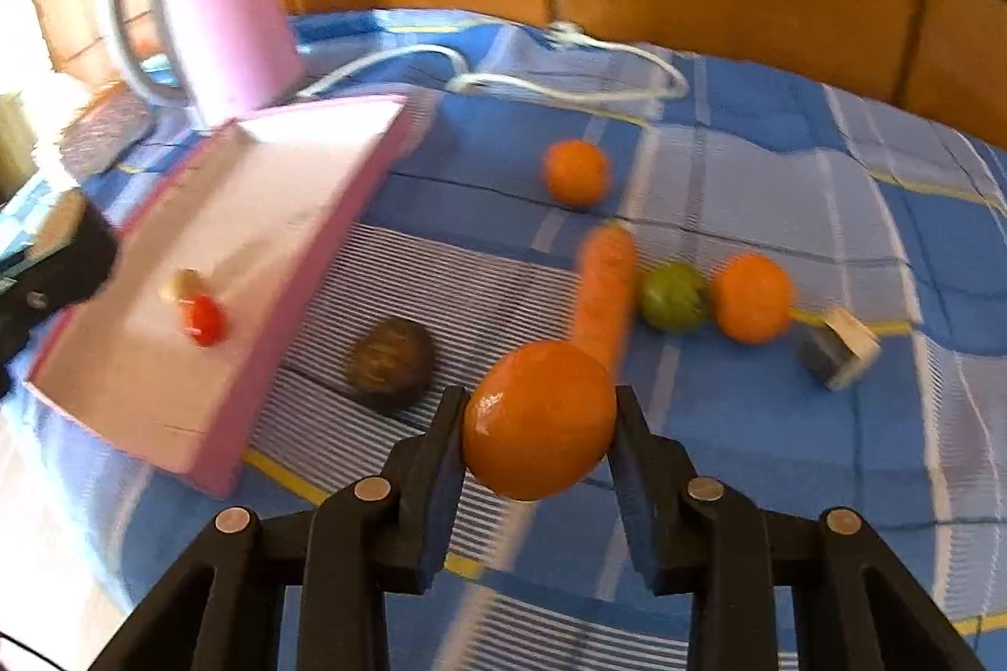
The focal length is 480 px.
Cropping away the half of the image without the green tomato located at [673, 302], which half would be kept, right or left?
right
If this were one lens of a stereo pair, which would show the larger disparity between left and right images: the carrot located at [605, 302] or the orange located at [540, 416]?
the orange
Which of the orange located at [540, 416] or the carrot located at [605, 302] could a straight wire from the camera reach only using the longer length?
the carrot
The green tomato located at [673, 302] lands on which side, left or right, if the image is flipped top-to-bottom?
right
